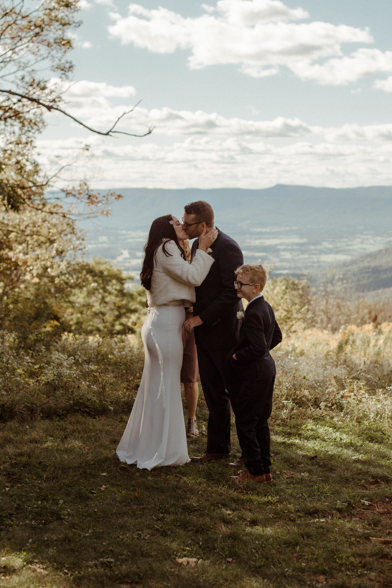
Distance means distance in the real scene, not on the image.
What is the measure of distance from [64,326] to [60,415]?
5.26 m

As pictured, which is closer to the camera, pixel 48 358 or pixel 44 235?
pixel 48 358

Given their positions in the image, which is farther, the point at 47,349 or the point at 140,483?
the point at 47,349

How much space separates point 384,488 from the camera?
13.8 ft

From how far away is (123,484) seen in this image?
4.07m

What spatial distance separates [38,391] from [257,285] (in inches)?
152

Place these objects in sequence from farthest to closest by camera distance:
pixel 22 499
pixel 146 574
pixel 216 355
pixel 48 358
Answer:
pixel 48 358 > pixel 216 355 > pixel 22 499 > pixel 146 574

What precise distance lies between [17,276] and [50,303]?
5.03m

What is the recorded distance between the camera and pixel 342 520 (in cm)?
349

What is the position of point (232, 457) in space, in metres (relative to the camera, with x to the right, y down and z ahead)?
(0.37, 1.64, 4.77)

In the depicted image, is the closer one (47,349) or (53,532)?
(53,532)

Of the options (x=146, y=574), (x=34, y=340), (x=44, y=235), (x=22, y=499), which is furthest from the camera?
(x=44, y=235)

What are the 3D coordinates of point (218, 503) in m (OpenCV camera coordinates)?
(0.17, 1.65, 3.76)

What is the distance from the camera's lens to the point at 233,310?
4461 millimetres

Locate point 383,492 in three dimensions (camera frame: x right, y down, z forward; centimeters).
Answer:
(161, 170, 411)

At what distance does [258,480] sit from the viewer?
416cm

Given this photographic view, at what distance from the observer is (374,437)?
577 cm

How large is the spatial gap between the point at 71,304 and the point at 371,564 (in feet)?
66.8

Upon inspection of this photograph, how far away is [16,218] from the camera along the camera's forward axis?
14.7m

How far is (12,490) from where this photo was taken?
3.86 meters

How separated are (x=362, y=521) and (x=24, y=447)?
10.8ft

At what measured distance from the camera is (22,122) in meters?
9.73

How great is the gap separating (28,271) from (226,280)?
40.4 feet
